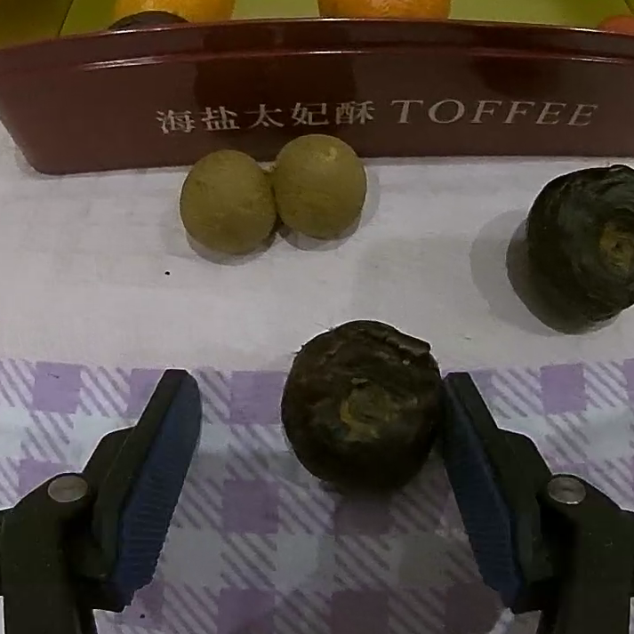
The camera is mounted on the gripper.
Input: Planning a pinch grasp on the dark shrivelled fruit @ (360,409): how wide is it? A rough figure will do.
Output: 3 centimeters
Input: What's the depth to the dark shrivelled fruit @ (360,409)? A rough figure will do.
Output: 10 centimeters
